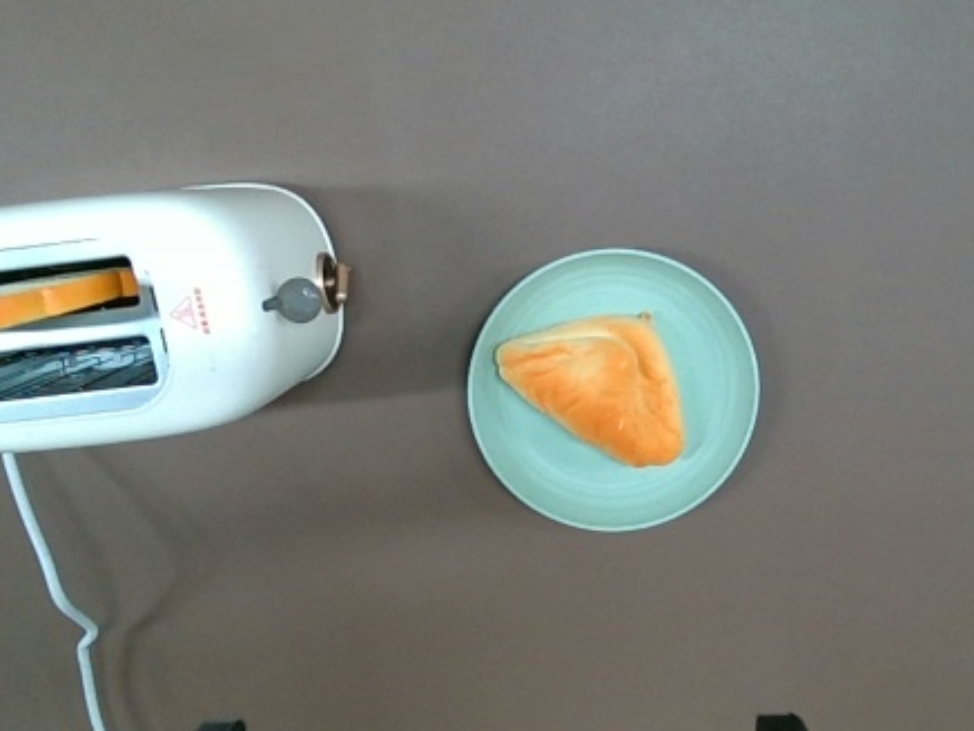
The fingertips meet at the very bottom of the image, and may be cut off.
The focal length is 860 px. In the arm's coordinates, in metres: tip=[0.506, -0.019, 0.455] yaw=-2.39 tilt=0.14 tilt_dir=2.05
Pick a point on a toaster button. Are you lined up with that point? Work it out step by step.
Toaster button: at (297, 297)
Where the gripper would land: (576, 324)
Gap right in the picture ≈ -0.144 m
Gap up in the picture ≈ 0.036 m
Picture right, in the arm's axes = (cos(yaw), sin(yaw)) = (cos(-2.39), sin(-2.39)) = (-0.731, -0.683)
Picture up, in the arm's axes = (-sin(yaw), cos(yaw)) = (0.683, -0.731)
Move = gap right × picture right + gap up × picture up = -0.144 × (-0.731, -0.683) + 0.036 × (0.683, -0.731) = (0.130, 0.072) m
Goal = tip + move = (0.506, -0.019) + (0.130, 0.072) = (0.636, 0.053) m
Length of the move = √(0.130² + 0.072²) = 0.149 m
Lined up (within 0.02 m)? 0.149 ≥ 0.02, so no
